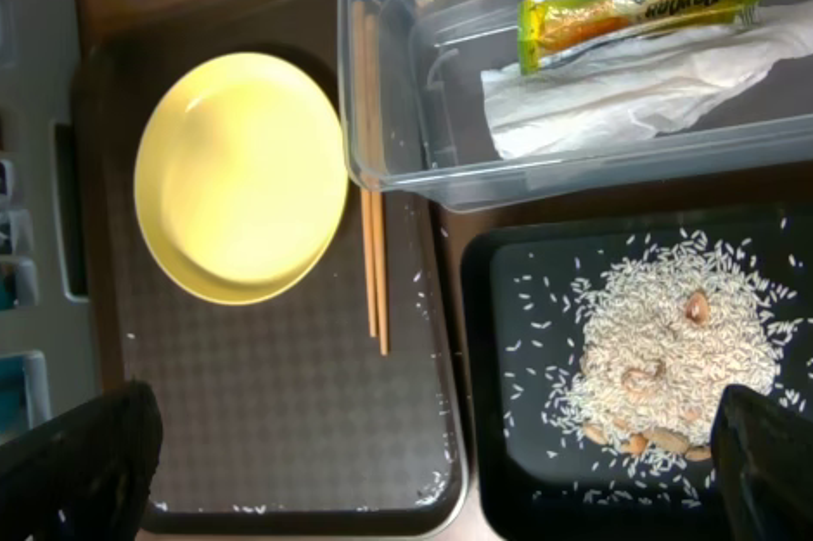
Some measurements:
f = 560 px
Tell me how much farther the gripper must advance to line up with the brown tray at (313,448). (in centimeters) 22.9 cm
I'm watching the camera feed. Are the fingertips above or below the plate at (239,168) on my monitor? below
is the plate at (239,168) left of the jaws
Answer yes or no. yes
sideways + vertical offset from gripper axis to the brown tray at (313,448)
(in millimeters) left 85 mm, down 242 mm
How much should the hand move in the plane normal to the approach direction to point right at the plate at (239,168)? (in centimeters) left 14.8 cm, down 6.6 cm
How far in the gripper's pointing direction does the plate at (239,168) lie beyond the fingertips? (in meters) 0.338 m
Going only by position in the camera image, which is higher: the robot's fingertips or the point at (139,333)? the point at (139,333)
